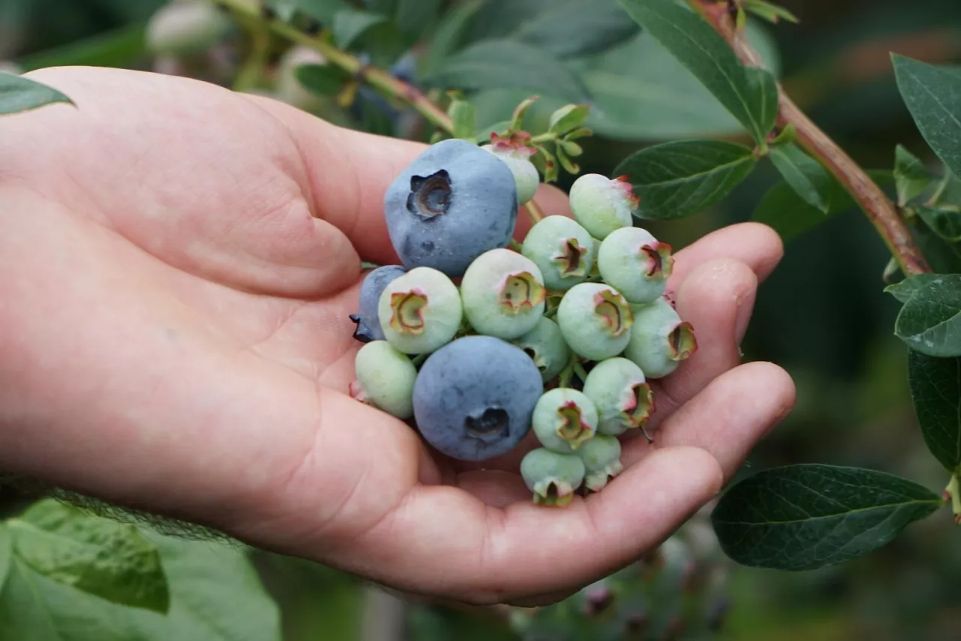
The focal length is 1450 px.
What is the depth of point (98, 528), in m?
0.261
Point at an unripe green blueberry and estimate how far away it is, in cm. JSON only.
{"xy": [503, 294], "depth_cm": 21.5}
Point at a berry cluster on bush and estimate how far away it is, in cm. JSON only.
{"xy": [518, 316], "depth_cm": 21.6}
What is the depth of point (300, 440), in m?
0.219
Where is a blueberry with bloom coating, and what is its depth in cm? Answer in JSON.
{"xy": [450, 206], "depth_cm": 22.3}
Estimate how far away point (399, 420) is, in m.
0.230
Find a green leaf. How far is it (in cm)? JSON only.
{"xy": [815, 515], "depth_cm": 23.8}
